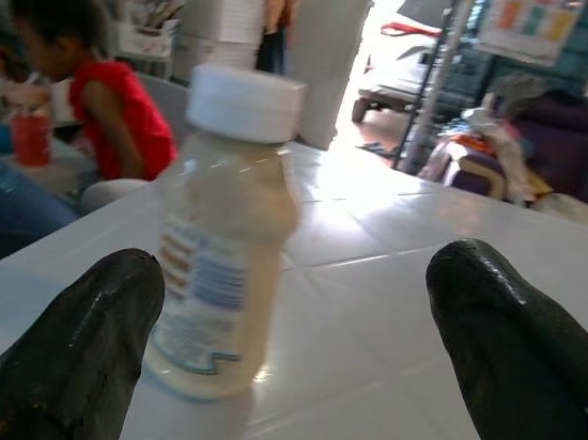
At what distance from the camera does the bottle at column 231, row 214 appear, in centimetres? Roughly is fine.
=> approx. 16 centimetres
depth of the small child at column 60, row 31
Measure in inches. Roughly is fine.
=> approx. 35 inches
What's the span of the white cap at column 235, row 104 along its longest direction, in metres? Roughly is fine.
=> approx. 0.04 metres
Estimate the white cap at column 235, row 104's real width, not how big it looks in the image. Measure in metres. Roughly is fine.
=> approx. 0.02 metres
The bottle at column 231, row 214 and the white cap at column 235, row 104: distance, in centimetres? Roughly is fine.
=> approx. 4 centimetres
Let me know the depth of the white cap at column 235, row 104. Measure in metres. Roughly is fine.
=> approx. 0.15 metres
